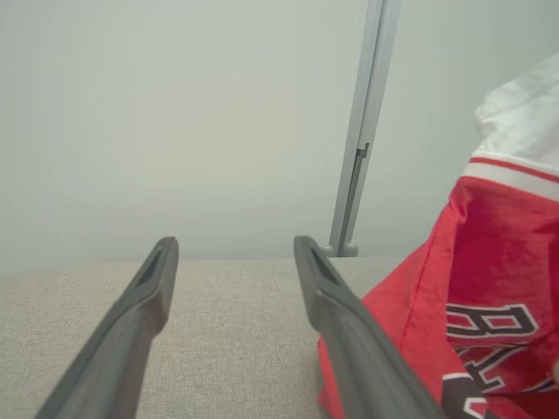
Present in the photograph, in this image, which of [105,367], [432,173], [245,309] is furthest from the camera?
[432,173]

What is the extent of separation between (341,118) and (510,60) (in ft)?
1.33

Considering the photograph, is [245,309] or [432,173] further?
[432,173]

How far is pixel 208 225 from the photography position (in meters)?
0.70

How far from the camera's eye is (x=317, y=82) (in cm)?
64.0

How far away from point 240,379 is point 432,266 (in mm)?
170

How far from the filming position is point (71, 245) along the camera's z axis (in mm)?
641

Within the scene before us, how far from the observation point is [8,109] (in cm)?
51.8

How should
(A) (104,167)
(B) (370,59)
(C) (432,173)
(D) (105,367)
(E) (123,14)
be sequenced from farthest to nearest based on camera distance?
(C) (432,173)
(B) (370,59)
(A) (104,167)
(E) (123,14)
(D) (105,367)

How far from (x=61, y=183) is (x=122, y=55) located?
0.30 meters

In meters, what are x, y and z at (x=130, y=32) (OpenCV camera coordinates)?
(-0.279, -0.335, 0.530)

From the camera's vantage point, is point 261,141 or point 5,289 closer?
point 5,289

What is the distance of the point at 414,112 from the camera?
71.5 cm

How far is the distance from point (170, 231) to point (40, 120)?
0.35 meters

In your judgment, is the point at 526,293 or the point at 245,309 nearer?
the point at 526,293

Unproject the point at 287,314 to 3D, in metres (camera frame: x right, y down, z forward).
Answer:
(0.009, 0.114, 0.318)

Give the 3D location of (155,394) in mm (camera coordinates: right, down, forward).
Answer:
(-96, 145, 211)

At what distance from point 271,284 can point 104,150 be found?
1.556 feet

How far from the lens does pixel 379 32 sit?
2.097ft

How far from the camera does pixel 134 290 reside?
0.245 feet

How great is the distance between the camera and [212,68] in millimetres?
585

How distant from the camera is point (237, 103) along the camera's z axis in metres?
0.62

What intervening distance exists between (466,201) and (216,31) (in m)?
0.55
